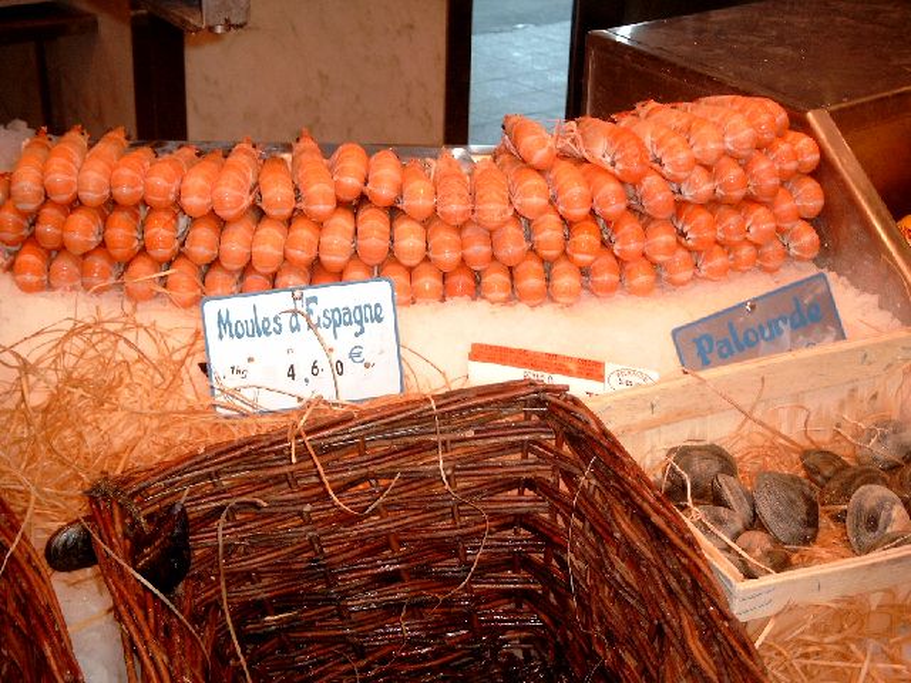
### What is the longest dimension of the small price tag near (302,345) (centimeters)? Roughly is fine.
I'd put the small price tag near (302,345) at 15 cm.

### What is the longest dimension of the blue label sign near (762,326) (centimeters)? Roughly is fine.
I'd put the blue label sign near (762,326) at 14 cm.

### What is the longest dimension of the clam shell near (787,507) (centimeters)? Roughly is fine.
I'd put the clam shell near (787,507) at 6 cm.

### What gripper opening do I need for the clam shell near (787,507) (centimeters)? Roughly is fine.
Something like 4 cm.

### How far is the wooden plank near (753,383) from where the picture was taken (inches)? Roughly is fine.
48 in or so.

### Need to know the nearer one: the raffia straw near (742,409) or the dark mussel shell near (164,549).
Looks like the dark mussel shell.

